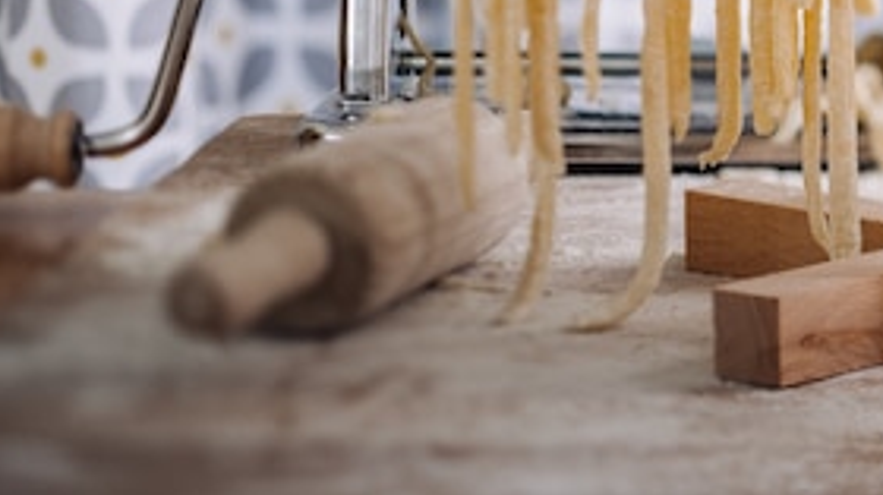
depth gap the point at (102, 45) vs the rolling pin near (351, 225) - 650 mm.
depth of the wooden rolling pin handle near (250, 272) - 912 mm.
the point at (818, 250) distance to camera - 1143 mm.
